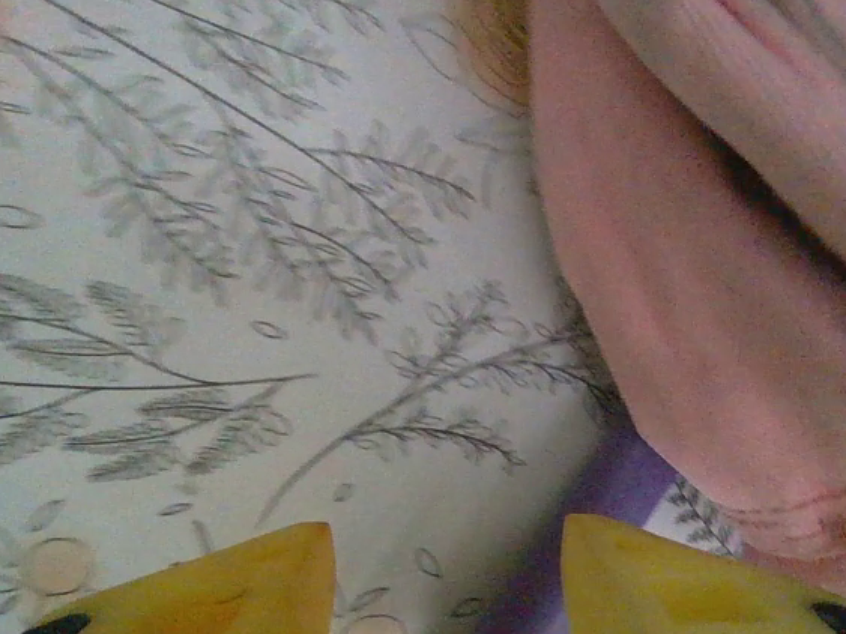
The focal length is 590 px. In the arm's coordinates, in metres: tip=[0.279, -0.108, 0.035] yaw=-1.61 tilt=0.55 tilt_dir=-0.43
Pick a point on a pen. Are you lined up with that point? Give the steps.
Pen: at (546, 574)
Going straight down, the gripper lands at: (424, 516)
Error right in the image ≈ 0.025 m
Error up in the image ≈ -0.013 m
Image right, in the arm's axes = (cos(yaw), sin(yaw)) = (cos(-1.61), sin(-1.61)) = (-0.039, -0.999)
Image up, in the arm's axes = (-sin(yaw), cos(yaw)) = (0.999, -0.039)
Move = error right × image right + error up × image up = 0.025 × (-0.039, -0.999) + (-0.013) × (0.999, -0.039) = (-0.014, -0.024) m
New position = tip + move = (0.279, -0.108) + (-0.014, -0.024) = (0.265, -0.132) m
Length of the move = √((-0.014)² + (-0.024)²) = 0.028 m
Lined up (within 0.02 m)? 0.028 ≥ 0.02, so no
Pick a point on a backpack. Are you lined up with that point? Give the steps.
Backpack: at (734, 274)
Going straight down, the gripper lands at: (424, 516)
Error right in the image ≈ 0.052 m
Error up in the image ≈ 0.045 m
Image right, in the arm's axes = (cos(yaw), sin(yaw)) = (cos(-1.61), sin(-1.61)) = (-0.039, -0.999)
Image up, in the arm's axes = (-sin(yaw), cos(yaw)) = (0.999, -0.039)
Move = error right × image right + error up × image up = 0.052 × (-0.039, -0.999) + 0.045 × (0.999, -0.039) = (0.043, -0.054) m
New position = tip + move = (0.279, -0.108) + (0.043, -0.054) = (0.322, -0.162) m
Length of the move = √(0.043² + (-0.054)²) = 0.069 m
Lined up (within 0.02 m)? 0.069 ≥ 0.02, so no
